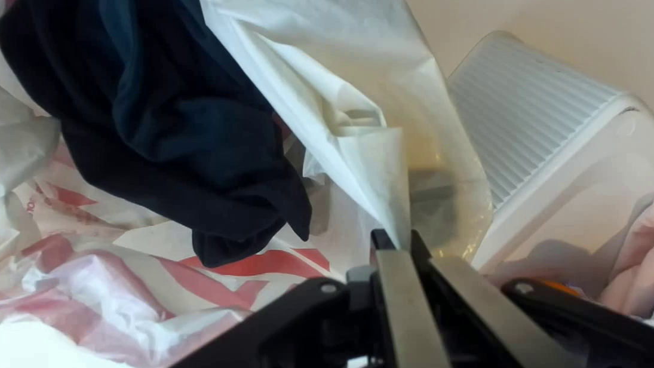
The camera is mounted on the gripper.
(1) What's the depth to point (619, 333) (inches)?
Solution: Measured from the camera, point (619, 333) is 3.6 inches away.
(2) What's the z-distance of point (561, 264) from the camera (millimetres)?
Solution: Looking through the camera, point (561, 264) is about 343 millimetres away.
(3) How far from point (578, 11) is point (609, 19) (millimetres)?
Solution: Point (578, 11) lies at a distance from point (609, 19) of about 36 millimetres.
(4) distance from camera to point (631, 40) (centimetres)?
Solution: Seen from the camera, point (631, 40) lies at a depth of 42.5 centimetres.
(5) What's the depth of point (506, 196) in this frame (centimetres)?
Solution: In camera coordinates, point (506, 196) has a depth of 29.6 centimetres.
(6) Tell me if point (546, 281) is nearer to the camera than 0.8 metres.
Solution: Yes.
